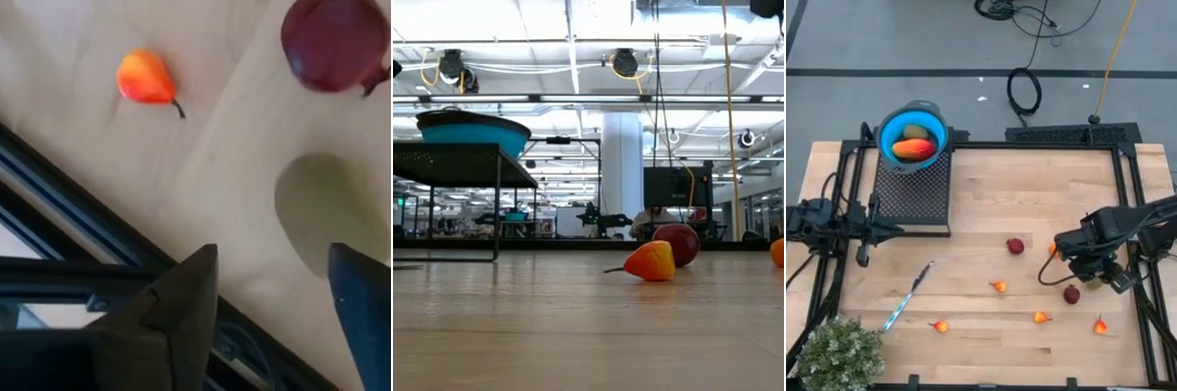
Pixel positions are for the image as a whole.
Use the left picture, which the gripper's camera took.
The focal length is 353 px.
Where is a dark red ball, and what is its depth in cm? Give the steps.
Position in the image: (335, 44)
Edge pixels: (282, 49), (387, 49)
Apparent size = 387 - 282 = 105 px
Physical size: about 4.5 cm
Depth = focal length * physical size / apparent size = 353 * 4.5 / 105 = 15.1 cm
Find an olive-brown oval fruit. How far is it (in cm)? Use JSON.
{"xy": [334, 212], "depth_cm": 21.2}
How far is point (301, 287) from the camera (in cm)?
23.8
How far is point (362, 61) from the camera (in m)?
0.152
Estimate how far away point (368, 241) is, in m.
0.210
